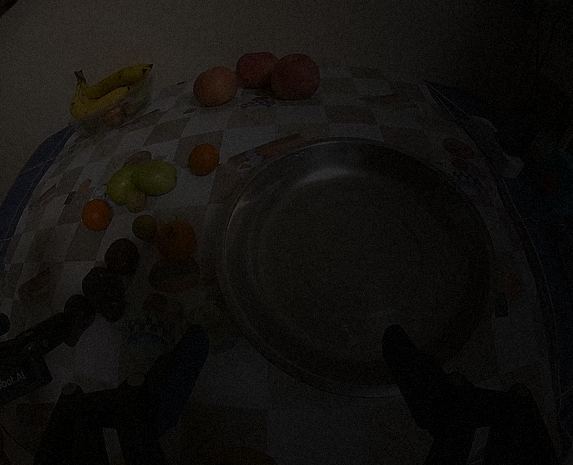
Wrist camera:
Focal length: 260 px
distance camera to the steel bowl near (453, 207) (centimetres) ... 21.0
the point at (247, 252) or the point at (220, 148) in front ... point at (247, 252)
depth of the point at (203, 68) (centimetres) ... 44.6
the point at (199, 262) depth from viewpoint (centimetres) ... 21.7
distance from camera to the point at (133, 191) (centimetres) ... 24.7
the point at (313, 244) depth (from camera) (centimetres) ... 22.0
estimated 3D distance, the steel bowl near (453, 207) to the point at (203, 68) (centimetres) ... 52.8
